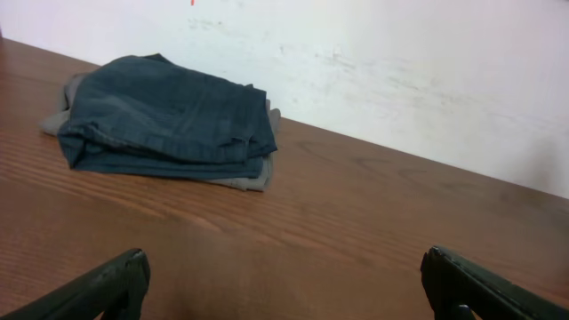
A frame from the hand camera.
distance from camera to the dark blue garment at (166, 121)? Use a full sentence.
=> Seen from the camera, the dark blue garment at (166, 121) lies at a depth of 0.383m.
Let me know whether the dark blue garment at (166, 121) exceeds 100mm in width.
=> Yes
